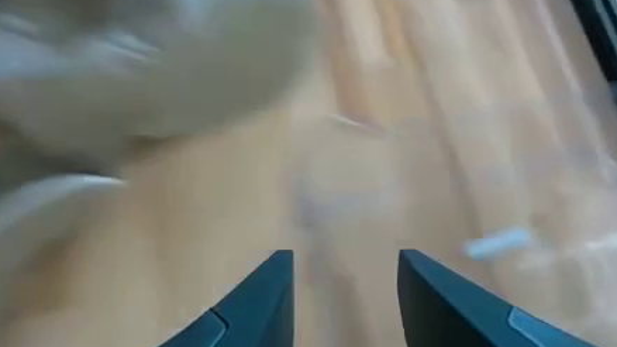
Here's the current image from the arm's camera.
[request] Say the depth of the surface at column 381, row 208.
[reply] 32.4 centimetres
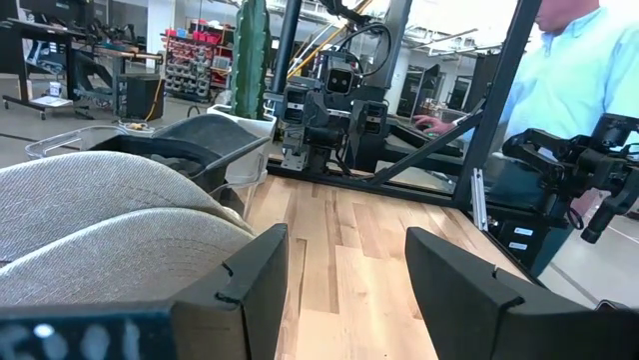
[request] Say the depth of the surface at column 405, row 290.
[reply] 45.1 centimetres
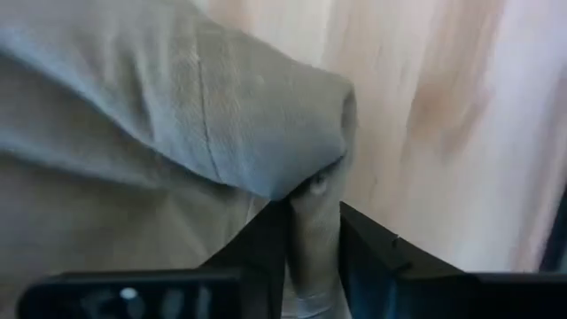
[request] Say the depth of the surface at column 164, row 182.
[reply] 11.5 centimetres
